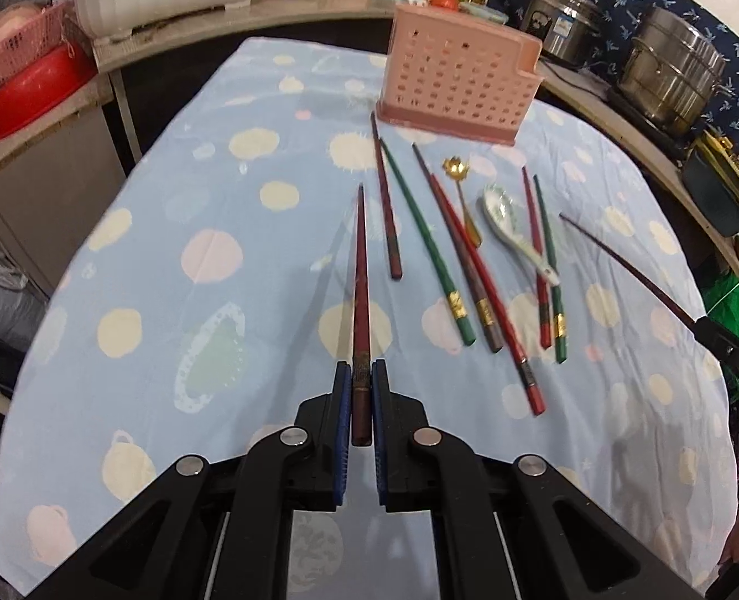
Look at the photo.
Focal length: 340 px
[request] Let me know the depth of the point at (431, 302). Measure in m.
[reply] 0.243 metres
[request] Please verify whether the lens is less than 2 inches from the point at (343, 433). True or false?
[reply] false
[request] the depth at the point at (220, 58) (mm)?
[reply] 468 millimetres
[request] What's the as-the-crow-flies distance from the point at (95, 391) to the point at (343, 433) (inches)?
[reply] 7.0 inches
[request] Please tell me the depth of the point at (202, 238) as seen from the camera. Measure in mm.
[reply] 233 millimetres
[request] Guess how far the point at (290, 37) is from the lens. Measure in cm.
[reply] 51.7 centimetres
